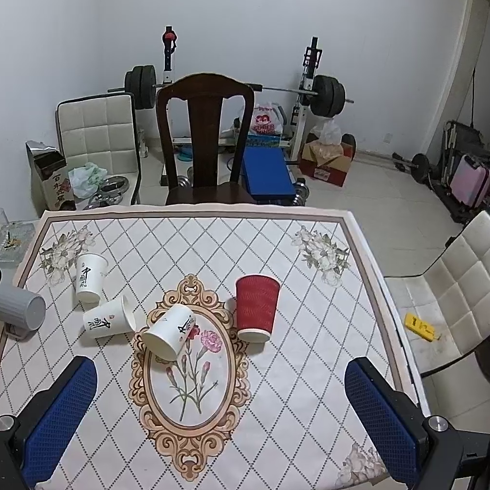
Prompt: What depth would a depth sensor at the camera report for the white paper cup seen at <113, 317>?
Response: Approximately 19.7 inches

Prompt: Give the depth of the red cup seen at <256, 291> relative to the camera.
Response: Approximately 21.0 inches

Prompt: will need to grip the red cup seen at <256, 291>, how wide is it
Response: Approximately 2.8 inches

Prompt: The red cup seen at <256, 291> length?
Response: Approximately 4.8 inches

